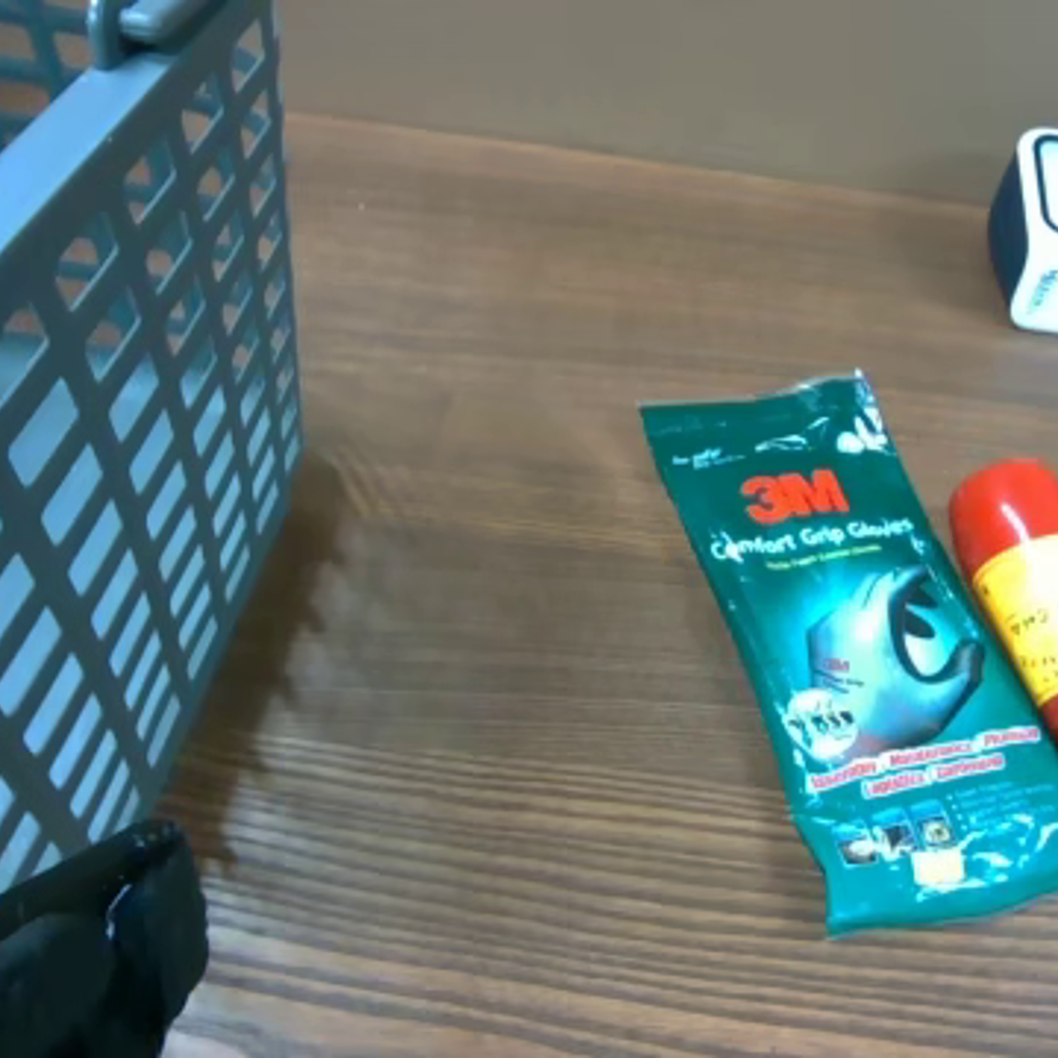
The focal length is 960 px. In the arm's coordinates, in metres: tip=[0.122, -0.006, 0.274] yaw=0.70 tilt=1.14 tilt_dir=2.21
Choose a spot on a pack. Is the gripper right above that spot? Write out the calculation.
Pack: pixel (933, 792)
Spot straight below the gripper: below the image
Error right in the image ≈ 0.148 m
Error up in the image ≈ 0.132 m
Image right, in the arm's axes = (cos(yaw), sin(yaw)) = (cos(0.70), sin(0.70)) = (0.765, 0.644)
Image up, in the arm's axes = (-sin(yaw), cos(yaw)) = (-0.644, 0.765)
Move = error right × image right + error up × image up = 0.148 × (0.765, 0.644) + 0.132 × (-0.644, 0.765) = (0.028, 0.196) m
New position = tip + move = (0.122, -0.006) + (0.028, 0.196) = (0.150, 0.190) m
Distance to move = √(0.028² + 0.196²) = 0.198 m
Lined up (within 0.02 m)? 0.198 ≥ 0.02, so no
